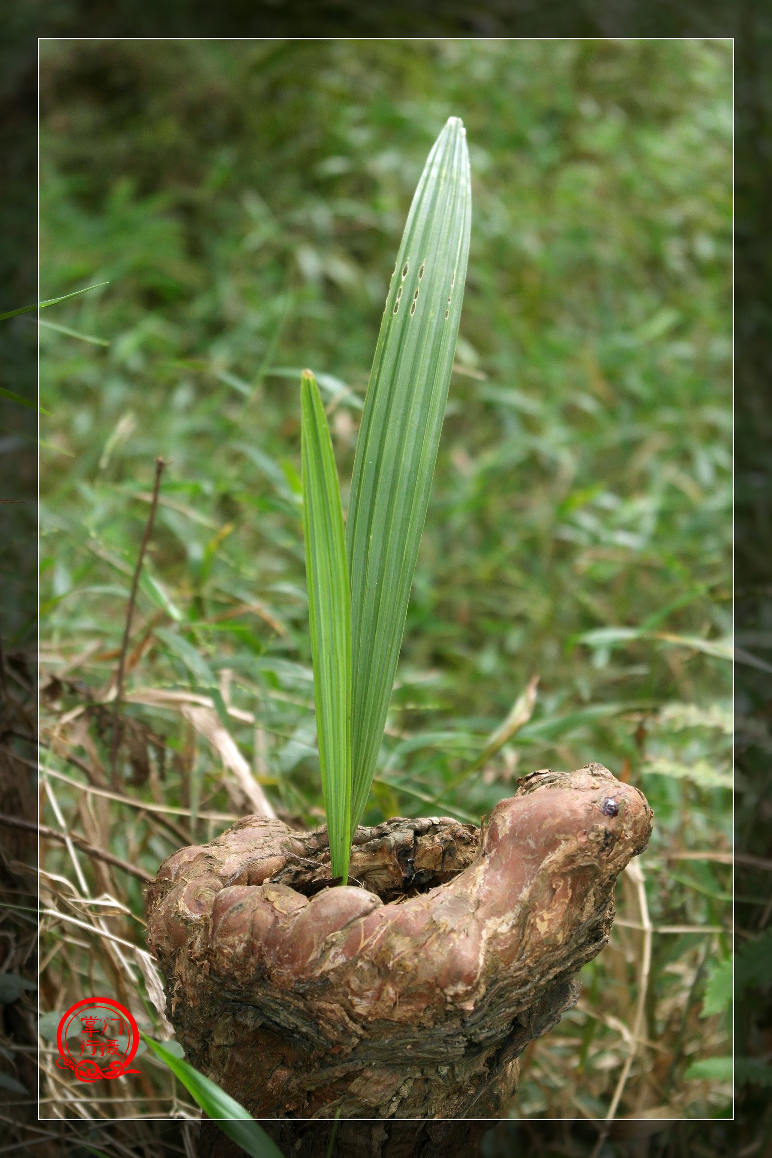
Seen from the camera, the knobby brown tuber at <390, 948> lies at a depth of 18.4 in.
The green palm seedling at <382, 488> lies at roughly 21.3 in from the camera.
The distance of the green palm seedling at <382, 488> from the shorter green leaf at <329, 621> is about 2.2 in.
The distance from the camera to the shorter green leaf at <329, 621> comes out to 20.9 in.
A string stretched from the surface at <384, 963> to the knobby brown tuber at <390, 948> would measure 0.2 in.
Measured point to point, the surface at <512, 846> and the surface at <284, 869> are 3.7 in apart.
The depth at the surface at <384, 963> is 18.4 in.
